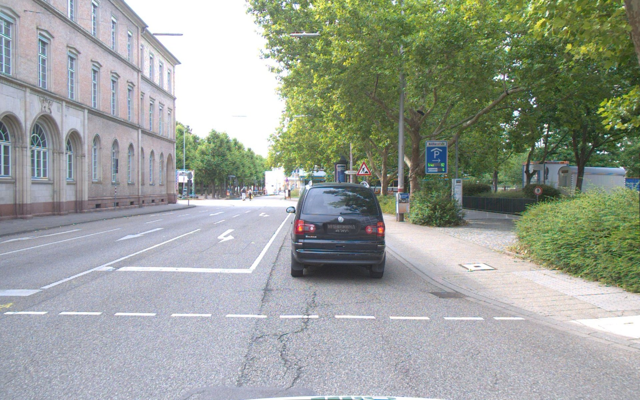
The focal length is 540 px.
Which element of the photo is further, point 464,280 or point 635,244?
point 464,280

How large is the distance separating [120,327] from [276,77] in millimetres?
21970

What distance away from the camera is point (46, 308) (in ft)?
23.8

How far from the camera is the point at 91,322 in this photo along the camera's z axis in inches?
256

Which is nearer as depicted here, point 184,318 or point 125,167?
point 184,318

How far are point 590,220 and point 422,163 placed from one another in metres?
19.6

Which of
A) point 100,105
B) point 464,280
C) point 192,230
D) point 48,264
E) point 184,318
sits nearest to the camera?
point 184,318

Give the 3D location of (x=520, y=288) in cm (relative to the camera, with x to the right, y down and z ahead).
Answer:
(328, 147, 902)

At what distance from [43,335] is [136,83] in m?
37.8

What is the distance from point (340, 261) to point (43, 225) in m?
18.1

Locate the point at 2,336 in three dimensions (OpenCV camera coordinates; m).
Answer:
(-3.48, 1.43, 5.81)

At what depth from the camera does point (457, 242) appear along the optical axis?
52.6ft

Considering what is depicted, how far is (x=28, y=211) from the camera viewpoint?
974 inches

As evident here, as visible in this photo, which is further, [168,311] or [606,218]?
[606,218]

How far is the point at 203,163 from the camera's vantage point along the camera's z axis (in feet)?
251

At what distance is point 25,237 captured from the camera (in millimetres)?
18109

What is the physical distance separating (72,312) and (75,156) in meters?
26.6

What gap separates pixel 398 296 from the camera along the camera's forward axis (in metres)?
8.55

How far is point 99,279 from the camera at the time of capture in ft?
31.2

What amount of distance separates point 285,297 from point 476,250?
24.4 feet

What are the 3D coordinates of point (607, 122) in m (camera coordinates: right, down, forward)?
(5.17, -1.30, 9.84)

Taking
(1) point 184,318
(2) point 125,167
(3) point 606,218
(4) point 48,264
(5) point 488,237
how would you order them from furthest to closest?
1. (2) point 125,167
2. (5) point 488,237
3. (4) point 48,264
4. (3) point 606,218
5. (1) point 184,318

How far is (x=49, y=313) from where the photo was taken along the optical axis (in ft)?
22.9
